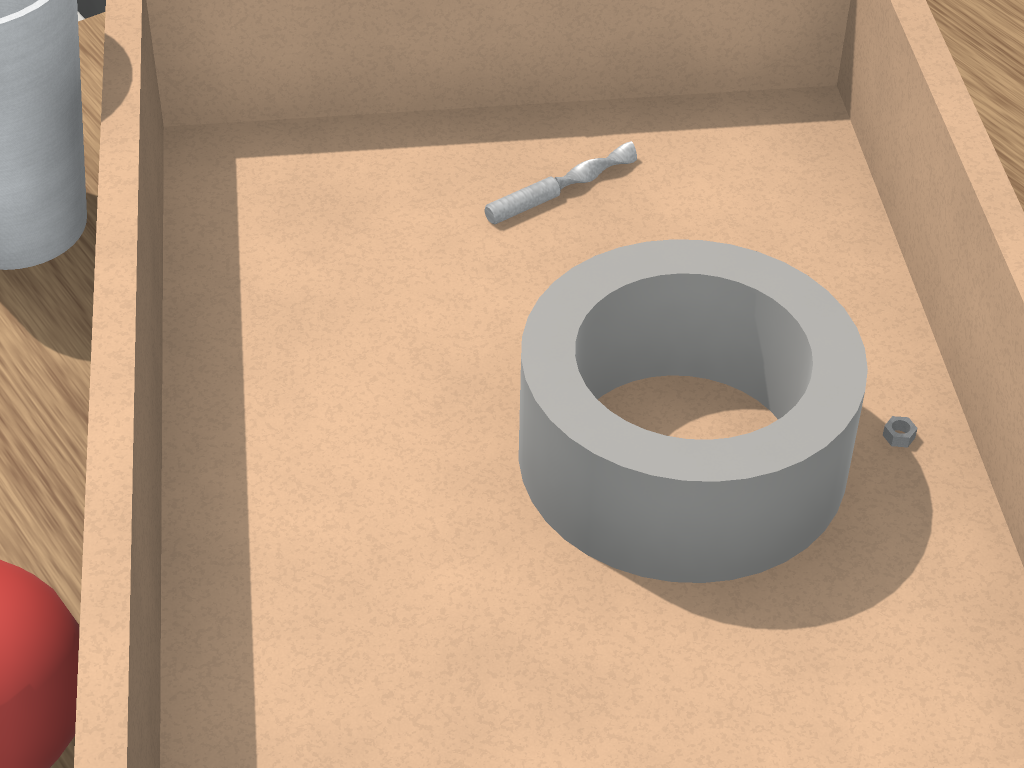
[INFO] the nut at column 900, row 426 observed depth: 68 centimetres.
[INFO] pixel column 87, row 49 depth value: 83 centimetres.
[INFO] pixel column 345, row 415 distance to camera: 68 centimetres.
[INFO] dist the nut at column 900, row 426 to pixel column 87, row 49: 38 centimetres.
[INFO] camera range gap pixel column 249, row 56 over pixel column 218, row 593: 15 centimetres.
[INFO] distance from camera to pixel column 402, row 754: 58 centimetres.
